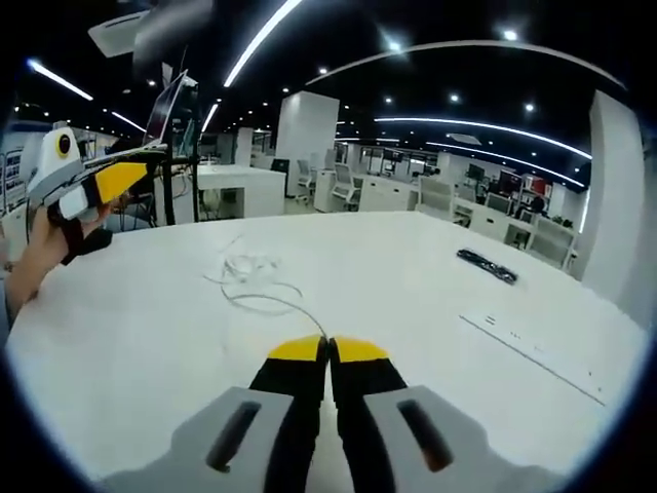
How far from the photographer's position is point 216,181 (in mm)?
1601

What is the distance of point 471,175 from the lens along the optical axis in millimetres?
3809

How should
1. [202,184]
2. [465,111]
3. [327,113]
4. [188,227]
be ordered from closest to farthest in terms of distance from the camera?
[188,227] < [202,184] < [465,111] < [327,113]

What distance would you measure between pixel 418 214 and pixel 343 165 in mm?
2633

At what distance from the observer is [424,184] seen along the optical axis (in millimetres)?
2026

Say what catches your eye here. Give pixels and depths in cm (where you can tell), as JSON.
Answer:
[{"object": "white worktop", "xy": [134, 349]}, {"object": "dark Velcro strap", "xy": [488, 266], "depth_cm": 35.0}, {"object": "wired earphones", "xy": [252, 277], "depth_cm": 24.7}]

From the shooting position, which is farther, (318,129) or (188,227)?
(318,129)

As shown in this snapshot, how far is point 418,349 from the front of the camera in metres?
0.162

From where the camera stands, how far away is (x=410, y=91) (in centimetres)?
321.8

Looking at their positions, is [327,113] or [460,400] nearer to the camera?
[460,400]

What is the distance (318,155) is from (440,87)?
115.41 inches

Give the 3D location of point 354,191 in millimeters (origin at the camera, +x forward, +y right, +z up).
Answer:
(3058, 398, 764)

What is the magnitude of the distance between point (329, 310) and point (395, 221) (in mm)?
463

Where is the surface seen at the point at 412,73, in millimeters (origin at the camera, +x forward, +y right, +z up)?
(2558, 1420, 2856)

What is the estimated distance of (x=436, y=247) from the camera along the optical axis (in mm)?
433

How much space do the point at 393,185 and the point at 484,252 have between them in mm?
2152

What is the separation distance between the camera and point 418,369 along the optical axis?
0.142 metres

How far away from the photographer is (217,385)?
4.30 inches
